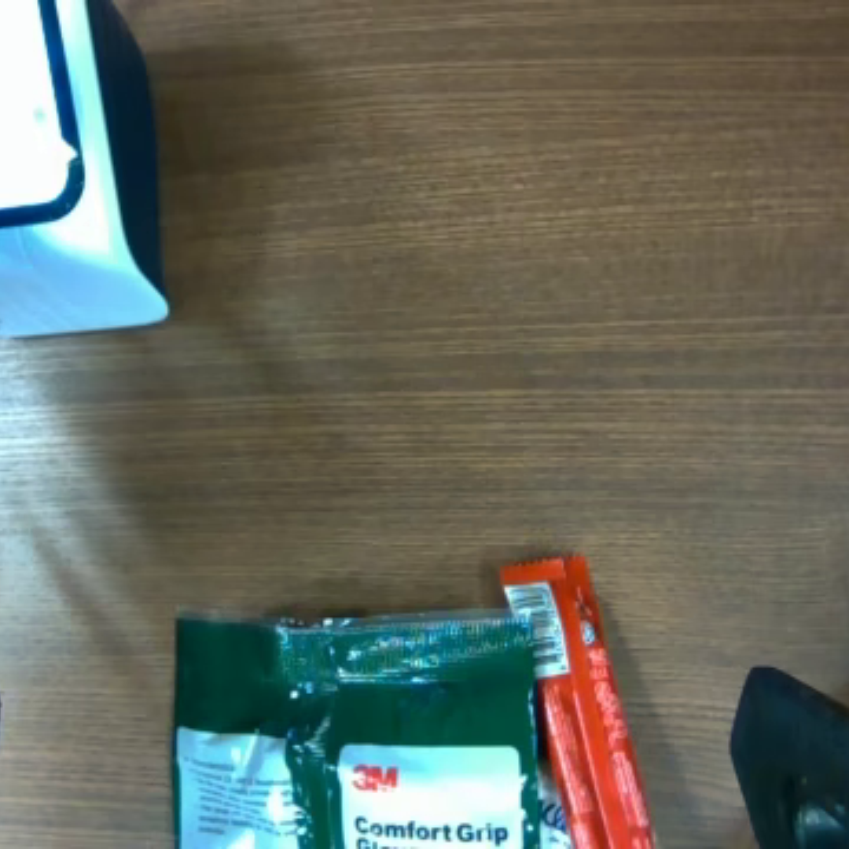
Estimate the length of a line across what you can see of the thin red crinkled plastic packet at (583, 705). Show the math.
True size ≈ 2.7 cm
Endpoints: (544, 716), (619, 696)
Size in pixels = √((619 - 544)² + (716 - 696)²) = 78 px
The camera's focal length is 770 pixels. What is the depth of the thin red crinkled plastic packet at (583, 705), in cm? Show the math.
Depth = focal length · true size / size in pixels = 770 · 2.7 / 78 = 26.7 cm
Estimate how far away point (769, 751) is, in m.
0.086
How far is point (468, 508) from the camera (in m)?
0.288
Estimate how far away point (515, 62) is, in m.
0.300
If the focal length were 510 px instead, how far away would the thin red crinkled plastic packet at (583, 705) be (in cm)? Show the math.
Depth = focal length · true size / size in pixels = 510 · 2.7 / 78 = 17.7 cm
